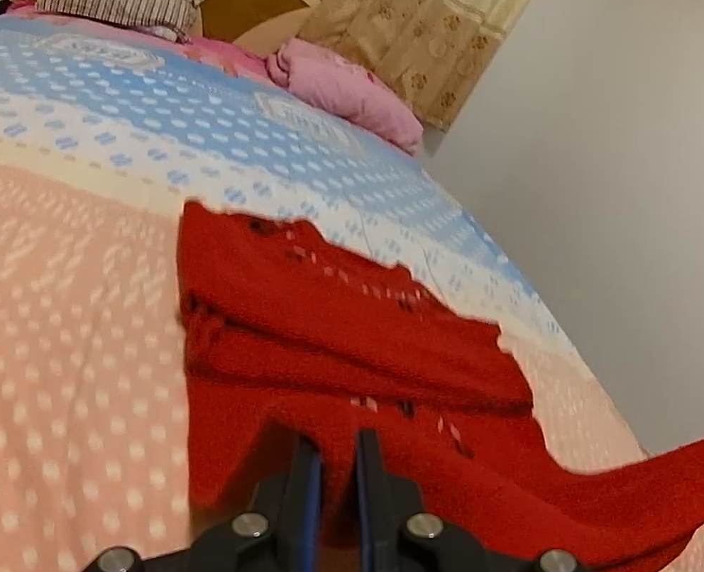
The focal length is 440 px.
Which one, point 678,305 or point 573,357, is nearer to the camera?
point 573,357

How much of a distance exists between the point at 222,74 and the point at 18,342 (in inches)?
43.60

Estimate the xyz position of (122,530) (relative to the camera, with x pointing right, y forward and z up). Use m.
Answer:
(-0.111, 0.163, -0.115)

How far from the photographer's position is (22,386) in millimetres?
187

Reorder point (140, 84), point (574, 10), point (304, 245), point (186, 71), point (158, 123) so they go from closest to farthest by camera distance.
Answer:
point (304, 245), point (158, 123), point (140, 84), point (186, 71), point (574, 10)

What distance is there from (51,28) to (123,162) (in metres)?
0.902

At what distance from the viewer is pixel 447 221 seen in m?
0.972

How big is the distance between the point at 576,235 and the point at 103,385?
1739mm

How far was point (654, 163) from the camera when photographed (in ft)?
4.230

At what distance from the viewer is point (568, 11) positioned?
1547 mm

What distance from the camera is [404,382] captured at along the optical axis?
0.365 metres

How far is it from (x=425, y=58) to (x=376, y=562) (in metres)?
2.020

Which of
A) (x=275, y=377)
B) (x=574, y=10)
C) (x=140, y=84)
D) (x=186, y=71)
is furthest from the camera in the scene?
(x=574, y=10)

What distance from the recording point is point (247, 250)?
0.404m

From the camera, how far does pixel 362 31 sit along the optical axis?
1.613 m

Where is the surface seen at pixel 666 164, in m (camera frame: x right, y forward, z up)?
(1.151, 1.250, 0.480)

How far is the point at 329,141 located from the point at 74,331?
2.835 ft

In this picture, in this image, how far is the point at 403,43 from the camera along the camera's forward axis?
5.513ft

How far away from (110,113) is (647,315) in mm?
1645

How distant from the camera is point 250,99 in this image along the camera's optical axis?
0.975 meters

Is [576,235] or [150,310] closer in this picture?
[150,310]

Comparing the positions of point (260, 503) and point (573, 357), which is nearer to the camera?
point (260, 503)

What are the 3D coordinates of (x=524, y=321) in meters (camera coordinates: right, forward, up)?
(0.307, 0.727, -0.057)
